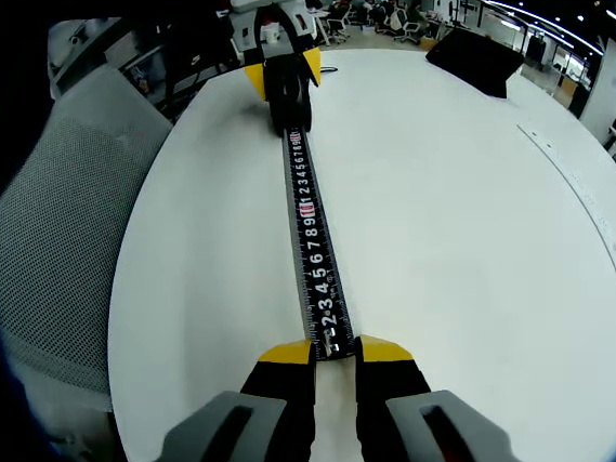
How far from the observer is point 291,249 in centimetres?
16.1

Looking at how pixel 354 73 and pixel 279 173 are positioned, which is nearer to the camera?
pixel 279 173

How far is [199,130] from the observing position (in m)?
0.298

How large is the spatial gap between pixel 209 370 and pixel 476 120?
410mm

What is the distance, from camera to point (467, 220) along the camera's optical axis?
0.153 m

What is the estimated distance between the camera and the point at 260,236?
6.80 inches

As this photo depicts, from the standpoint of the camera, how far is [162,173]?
0.252 metres

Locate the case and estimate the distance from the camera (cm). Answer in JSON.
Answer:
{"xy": [289, 99], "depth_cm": 20.7}

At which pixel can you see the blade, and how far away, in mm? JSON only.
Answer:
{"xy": [312, 250], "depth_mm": 147}

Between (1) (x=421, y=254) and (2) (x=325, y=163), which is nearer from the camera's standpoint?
(1) (x=421, y=254)

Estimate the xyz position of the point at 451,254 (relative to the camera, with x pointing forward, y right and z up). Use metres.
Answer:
(0.140, 0.102, -0.017)

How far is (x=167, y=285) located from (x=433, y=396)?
0.628ft

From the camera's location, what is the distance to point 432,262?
0.140m

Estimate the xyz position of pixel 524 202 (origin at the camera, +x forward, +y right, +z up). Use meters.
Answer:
(0.152, 0.215, 0.029)

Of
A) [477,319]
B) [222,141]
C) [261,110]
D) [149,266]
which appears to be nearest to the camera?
[477,319]

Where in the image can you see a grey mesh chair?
(62,248)

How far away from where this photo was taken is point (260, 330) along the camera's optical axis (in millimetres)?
134

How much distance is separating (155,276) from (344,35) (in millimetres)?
4966

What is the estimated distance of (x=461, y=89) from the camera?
0.299 m

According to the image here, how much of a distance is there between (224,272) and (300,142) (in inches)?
5.42
